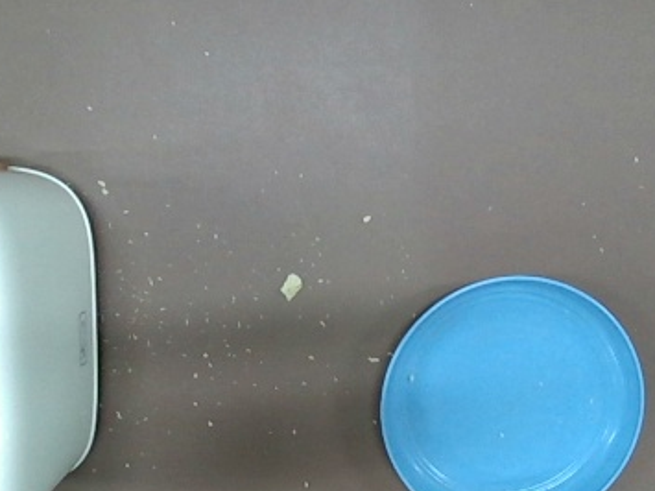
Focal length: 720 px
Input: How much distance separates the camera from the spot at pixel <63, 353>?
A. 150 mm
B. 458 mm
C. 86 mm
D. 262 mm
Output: B. 458 mm
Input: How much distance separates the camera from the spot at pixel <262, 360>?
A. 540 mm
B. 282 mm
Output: A. 540 mm
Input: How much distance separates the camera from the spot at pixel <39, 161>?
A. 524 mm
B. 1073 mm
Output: A. 524 mm
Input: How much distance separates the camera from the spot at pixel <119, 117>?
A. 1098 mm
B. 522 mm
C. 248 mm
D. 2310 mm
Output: B. 522 mm
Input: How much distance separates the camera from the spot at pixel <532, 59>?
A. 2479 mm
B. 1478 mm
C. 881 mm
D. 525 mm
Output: D. 525 mm
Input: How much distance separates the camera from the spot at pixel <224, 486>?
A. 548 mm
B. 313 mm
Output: A. 548 mm
